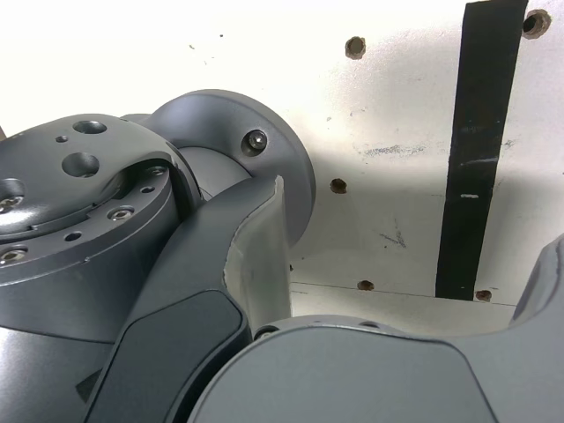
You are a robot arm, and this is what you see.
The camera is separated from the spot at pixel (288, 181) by 174 millimeters.
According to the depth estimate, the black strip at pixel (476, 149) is 152 millimeters from the camera.
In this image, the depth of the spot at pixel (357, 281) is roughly 212 millimeters.
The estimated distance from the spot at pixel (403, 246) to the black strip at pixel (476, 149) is 63 millimeters.
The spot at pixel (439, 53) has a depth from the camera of 136 millimeters.
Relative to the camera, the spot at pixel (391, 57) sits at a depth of 142 millimeters.
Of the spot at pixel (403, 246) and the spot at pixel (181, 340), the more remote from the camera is the spot at pixel (403, 246).
